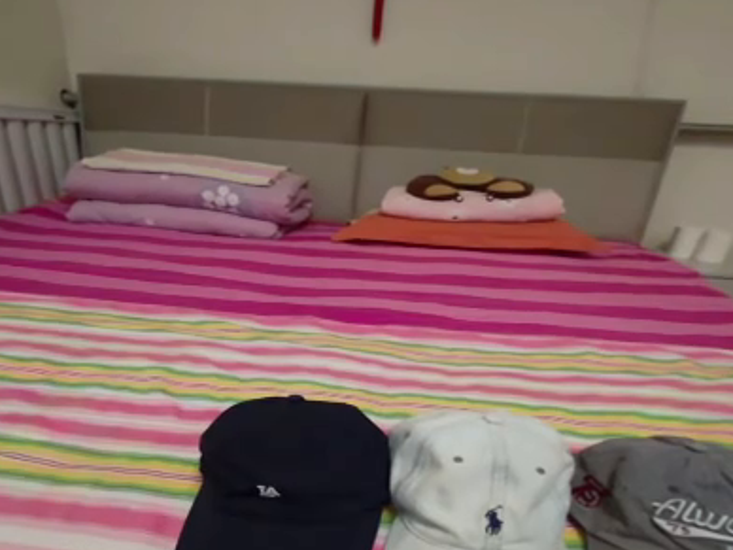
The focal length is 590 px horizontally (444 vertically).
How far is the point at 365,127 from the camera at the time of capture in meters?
2.156

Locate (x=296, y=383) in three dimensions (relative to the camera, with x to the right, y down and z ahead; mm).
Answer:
(-92, 189, 751)

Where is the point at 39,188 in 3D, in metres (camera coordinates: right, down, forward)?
(-1.100, -0.369, 2.060)

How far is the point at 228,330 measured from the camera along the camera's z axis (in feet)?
3.093

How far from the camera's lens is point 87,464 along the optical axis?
1.758 ft

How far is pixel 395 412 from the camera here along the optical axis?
675 mm

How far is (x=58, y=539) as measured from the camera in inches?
16.43

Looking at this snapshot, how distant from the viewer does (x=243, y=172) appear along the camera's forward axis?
1.840 meters

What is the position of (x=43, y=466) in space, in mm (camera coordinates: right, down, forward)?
(-314, 244, 522)

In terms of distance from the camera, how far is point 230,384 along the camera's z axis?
73.2 centimetres

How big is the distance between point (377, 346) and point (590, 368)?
0.319 metres

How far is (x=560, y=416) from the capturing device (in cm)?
70.1

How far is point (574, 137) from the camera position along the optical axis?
2164mm

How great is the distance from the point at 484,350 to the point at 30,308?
755mm
